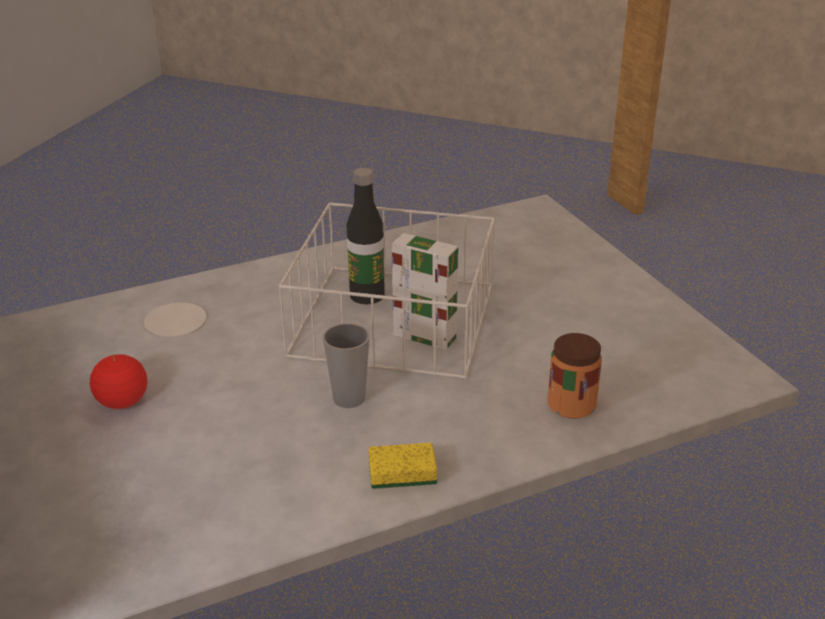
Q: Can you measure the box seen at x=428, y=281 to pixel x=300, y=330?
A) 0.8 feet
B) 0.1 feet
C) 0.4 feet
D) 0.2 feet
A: A
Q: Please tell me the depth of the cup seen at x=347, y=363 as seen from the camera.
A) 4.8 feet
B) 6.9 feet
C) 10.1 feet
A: A
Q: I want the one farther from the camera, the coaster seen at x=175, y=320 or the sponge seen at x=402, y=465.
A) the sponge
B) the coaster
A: B
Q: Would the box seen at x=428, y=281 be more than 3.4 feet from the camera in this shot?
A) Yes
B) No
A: A
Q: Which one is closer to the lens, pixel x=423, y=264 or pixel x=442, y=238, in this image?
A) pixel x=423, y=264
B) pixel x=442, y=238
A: A
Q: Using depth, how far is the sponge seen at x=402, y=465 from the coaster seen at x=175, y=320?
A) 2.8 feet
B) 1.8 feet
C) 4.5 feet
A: B
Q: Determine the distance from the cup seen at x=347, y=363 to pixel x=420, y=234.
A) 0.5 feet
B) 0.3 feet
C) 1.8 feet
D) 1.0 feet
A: C
